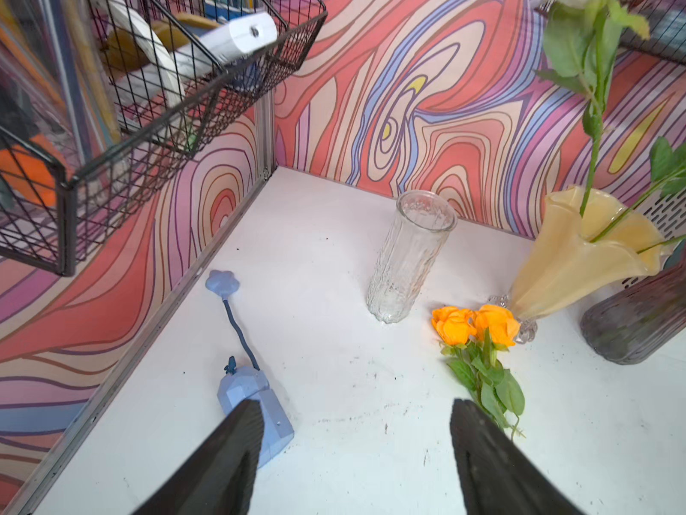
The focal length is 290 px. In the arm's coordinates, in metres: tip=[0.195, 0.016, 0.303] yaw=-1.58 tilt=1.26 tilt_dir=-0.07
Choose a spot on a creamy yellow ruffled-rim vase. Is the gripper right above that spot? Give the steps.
Creamy yellow ruffled-rim vase: at (573, 259)
Going straight down, the gripper lands at: (301, 514)
Error right in the picture ≈ 0.292 m
Error up in the picture ≈ 0.212 m
Picture right, in the arm's axes = (cos(yaw), sin(yaw)) = (cos(-1.58), sin(-1.58)) = (-0.009, -1.000)
Picture up, in the arm's axes = (-sin(yaw), cos(yaw)) = (1.000, -0.009)
Move = error right * picture right + error up * picture up = 0.292 * (-0.009, -1.000) + 0.212 * (1.000, -0.009) = (0.209, -0.294) m
Target = tip + move = (0.195, 0.016) + (0.209, -0.294) = (0.404, -0.278) m
Distance to move = sqrt(0.209^2 + (-0.294)^2) = 0.361 m
Lined up (within 0.02 m)? 0.361 >= 0.02, so no
